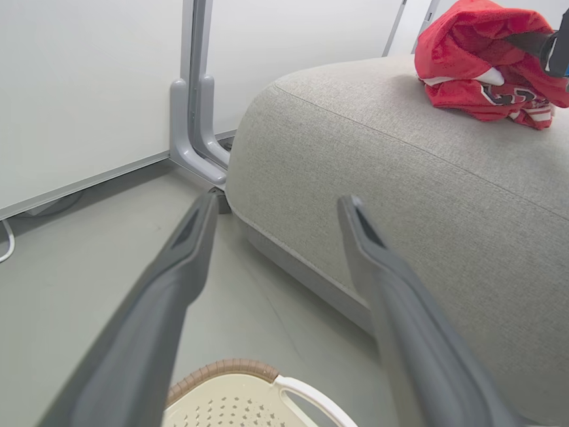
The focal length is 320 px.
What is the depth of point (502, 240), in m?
0.30
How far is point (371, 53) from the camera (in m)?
1.35
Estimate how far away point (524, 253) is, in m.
0.29
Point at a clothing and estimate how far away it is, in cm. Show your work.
Location: (477, 54)
Endpoints: (484, 120), (512, 8)
Size in pixels = sqrt((512 - 484)**2 + (120 - 8)**2) = 115 px
True size ~ 12.9 cm
Distance from the camera = focal length * true size / size in pixels = 320 * 12.9 / 115 = 35.9 cm
